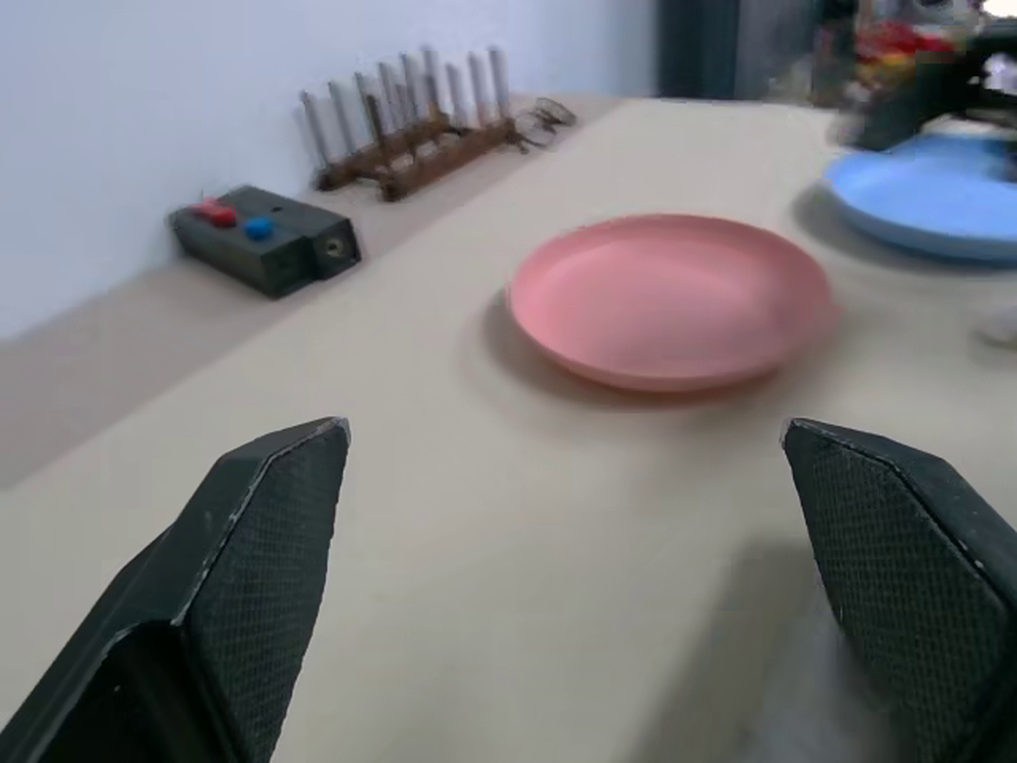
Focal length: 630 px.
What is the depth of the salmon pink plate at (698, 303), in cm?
36.6
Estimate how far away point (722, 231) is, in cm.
43.1
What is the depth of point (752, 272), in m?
0.40
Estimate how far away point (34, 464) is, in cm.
36.8
